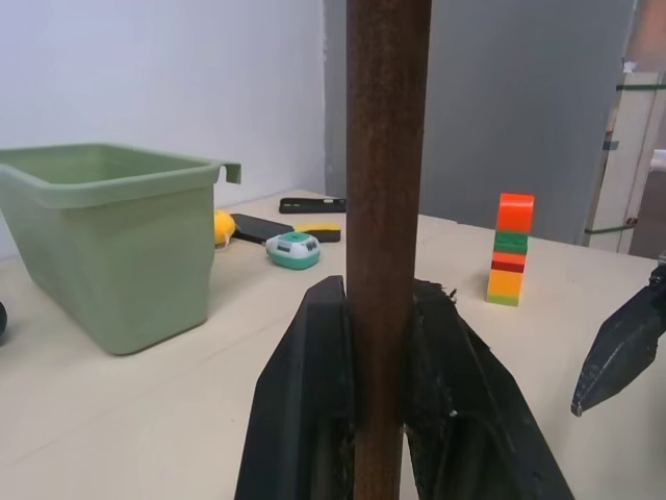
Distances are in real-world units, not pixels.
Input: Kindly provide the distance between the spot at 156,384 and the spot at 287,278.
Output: Approx. 205 mm
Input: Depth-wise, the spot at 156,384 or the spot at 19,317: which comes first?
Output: The spot at 156,384
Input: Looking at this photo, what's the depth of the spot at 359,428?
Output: Approx. 78 mm
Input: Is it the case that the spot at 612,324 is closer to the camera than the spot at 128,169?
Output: Yes
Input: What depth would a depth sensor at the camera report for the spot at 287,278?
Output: Approx. 478 mm
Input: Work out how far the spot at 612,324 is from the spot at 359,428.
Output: Approx. 135 mm
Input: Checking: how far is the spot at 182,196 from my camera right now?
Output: Approx. 321 mm
